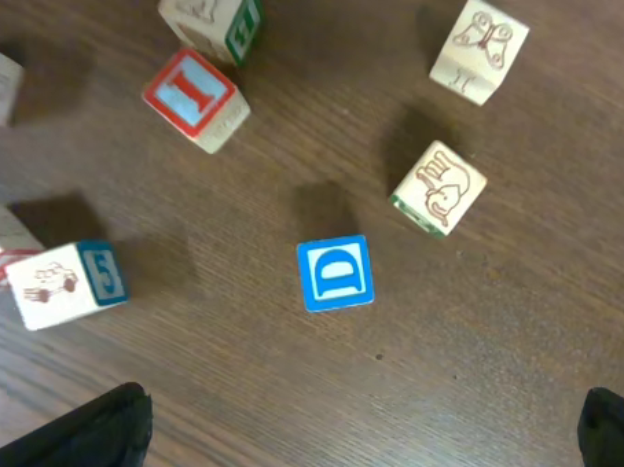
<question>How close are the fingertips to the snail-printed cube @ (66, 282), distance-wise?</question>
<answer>About 15.5 cm.</answer>
